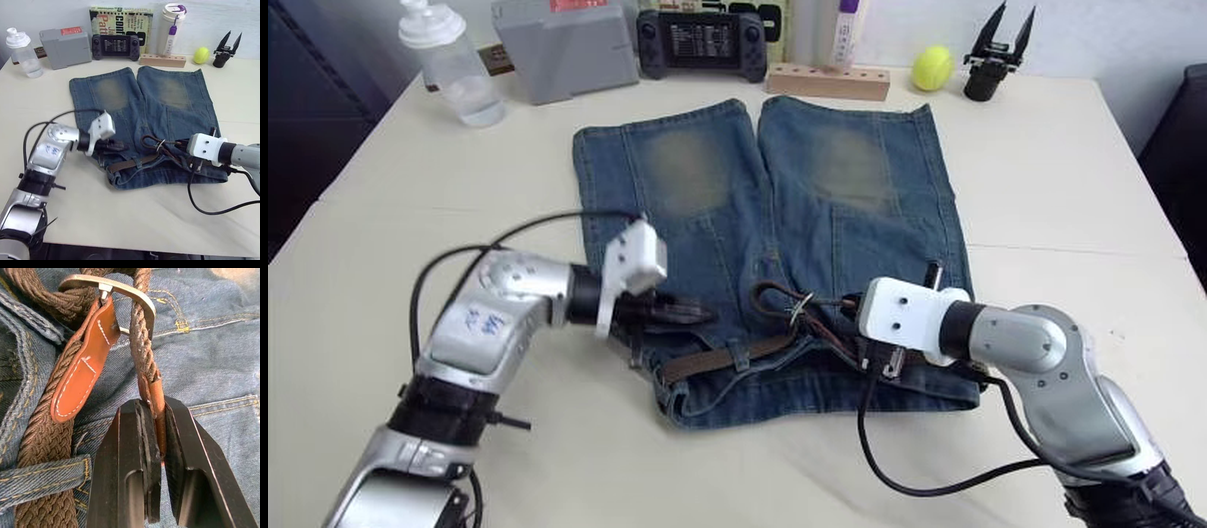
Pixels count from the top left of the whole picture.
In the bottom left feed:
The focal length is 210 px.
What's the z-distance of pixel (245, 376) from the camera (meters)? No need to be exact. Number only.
0.22
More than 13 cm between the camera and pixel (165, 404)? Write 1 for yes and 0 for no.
0
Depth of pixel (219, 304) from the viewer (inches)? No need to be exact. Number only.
9
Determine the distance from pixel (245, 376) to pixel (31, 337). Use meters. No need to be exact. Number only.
0.21
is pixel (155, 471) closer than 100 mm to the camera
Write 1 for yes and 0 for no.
1
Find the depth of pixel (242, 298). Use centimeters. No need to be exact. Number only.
26
